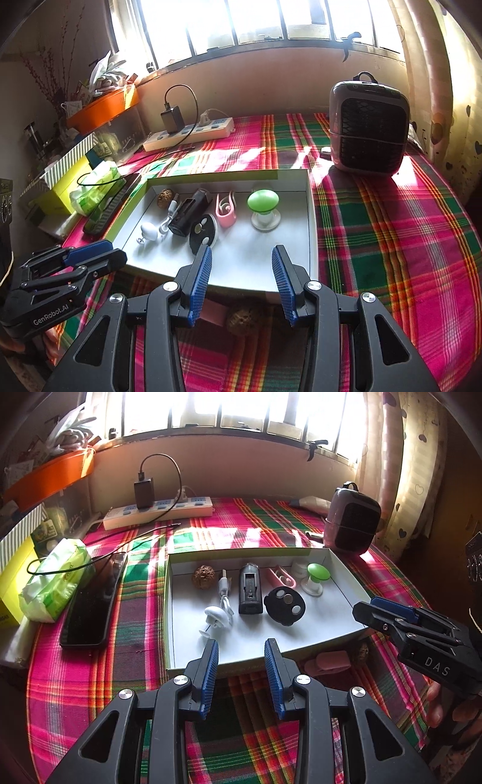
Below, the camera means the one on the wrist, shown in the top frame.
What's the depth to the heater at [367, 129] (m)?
I'd estimate 0.187 meters.
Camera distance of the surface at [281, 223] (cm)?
20.5 centimeters.
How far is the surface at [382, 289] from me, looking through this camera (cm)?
12.1 centimeters.
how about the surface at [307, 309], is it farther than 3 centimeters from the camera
Yep
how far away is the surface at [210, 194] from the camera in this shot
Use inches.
About 9.7 inches.
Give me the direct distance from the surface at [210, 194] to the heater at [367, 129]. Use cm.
Just about 22.5 centimeters.
